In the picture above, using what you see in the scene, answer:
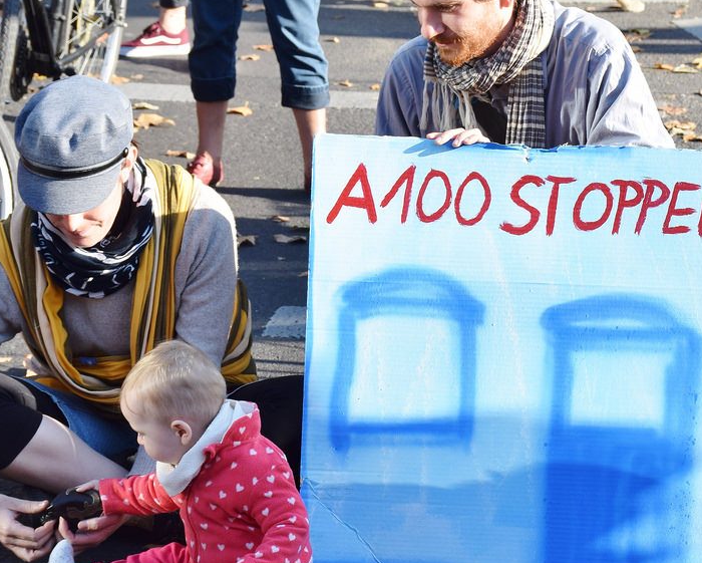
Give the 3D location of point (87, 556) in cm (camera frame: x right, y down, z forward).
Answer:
(-61, 63, 630)

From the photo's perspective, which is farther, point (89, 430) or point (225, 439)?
point (89, 430)

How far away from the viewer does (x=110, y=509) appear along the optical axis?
589cm

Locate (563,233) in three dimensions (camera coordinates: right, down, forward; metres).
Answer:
(0.46, -0.10, 5.89)

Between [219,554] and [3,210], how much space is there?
2989 mm

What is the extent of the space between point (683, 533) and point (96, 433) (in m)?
1.55

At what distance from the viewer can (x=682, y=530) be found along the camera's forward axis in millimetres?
5807

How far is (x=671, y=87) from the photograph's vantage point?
14.8 m

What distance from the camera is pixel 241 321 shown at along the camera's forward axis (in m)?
6.69

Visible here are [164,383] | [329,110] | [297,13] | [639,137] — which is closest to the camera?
[164,383]

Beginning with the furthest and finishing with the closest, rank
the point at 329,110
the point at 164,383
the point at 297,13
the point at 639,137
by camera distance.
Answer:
the point at 329,110 > the point at 297,13 > the point at 639,137 > the point at 164,383

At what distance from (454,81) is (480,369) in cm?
91

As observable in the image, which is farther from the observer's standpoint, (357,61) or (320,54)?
(357,61)

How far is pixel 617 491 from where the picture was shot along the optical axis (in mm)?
5841

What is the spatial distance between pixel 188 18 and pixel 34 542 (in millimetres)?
12312

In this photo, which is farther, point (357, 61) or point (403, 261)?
point (357, 61)

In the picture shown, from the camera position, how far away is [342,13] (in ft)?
60.6

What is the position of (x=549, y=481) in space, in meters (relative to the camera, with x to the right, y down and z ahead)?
(0.43, 0.43, 5.88)

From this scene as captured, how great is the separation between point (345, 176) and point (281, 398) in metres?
0.67

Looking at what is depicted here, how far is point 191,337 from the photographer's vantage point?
20.6ft

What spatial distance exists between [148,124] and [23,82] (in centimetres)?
184

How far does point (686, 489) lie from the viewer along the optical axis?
5.80 meters

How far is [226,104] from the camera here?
1133 cm
